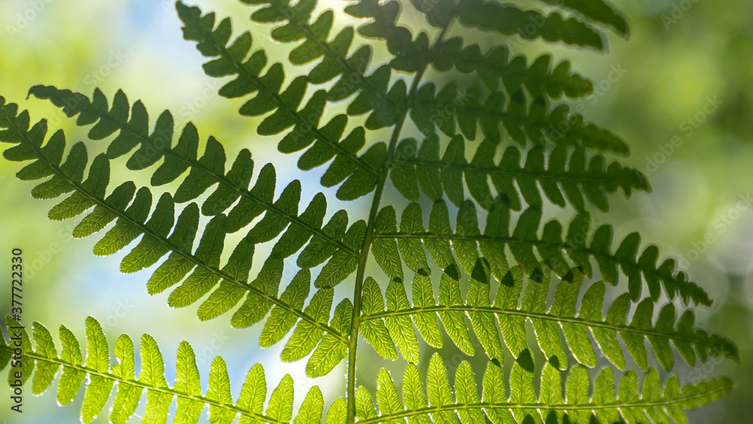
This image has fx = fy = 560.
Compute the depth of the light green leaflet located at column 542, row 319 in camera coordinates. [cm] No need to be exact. 14
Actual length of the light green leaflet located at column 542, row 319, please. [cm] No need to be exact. 10
